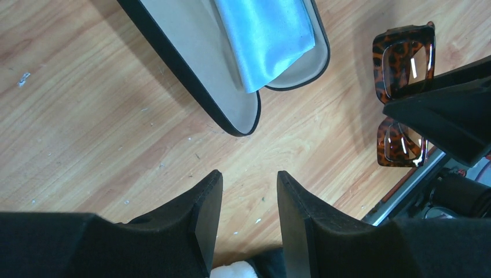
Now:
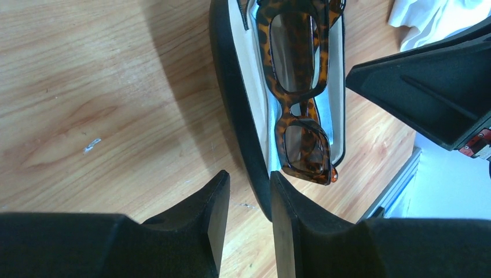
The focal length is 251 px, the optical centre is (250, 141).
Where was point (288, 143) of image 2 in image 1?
moved
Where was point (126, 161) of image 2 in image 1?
[66, 92]
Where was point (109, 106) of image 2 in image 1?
[24, 40]
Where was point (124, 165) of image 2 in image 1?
[65, 97]
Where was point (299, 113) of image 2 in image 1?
moved
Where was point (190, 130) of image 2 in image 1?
[124, 54]
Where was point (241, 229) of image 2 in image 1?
[234, 159]
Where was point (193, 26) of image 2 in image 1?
out of view
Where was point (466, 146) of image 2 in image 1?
moved
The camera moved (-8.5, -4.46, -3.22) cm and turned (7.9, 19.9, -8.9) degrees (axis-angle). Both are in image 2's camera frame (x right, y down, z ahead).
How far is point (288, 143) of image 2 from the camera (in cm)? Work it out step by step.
In image 1: it moved, so can't triangulate
Estimated depth ≈ 17.7 cm
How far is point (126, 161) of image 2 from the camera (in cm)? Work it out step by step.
In image 1: (66, 92)
Lens distortion: small
Corrected for the turn = (66, 92) rotated by (-7.9, -19.9, 8.9) degrees = (-99, 67)
Disparity in x = -99 - 126 = -225 px
Pixels from centre = -99 - 250 = -349 px
Depth = (focal length · move right - pixels from centre · move ahead) / disparity = (251 · (-8.5) - (-349) · (-3.22)) / (-225) = (-2133.5 - 1123.78) / (-225) = -3257.28 / (-225) = 14.5 cm
